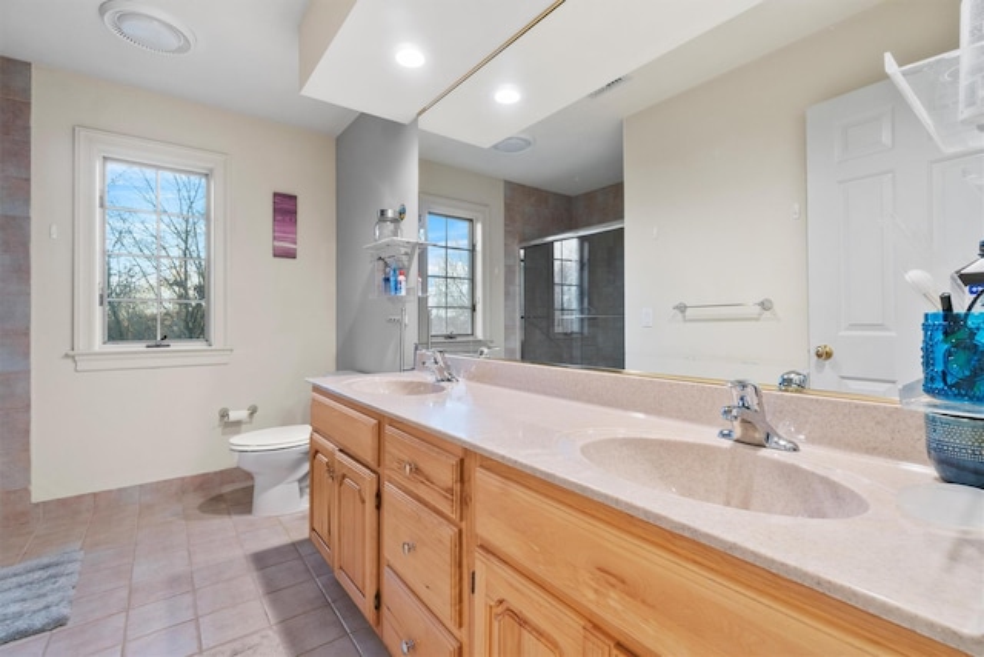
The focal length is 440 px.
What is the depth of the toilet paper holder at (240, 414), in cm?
278.1
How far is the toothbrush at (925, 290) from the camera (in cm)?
76.9
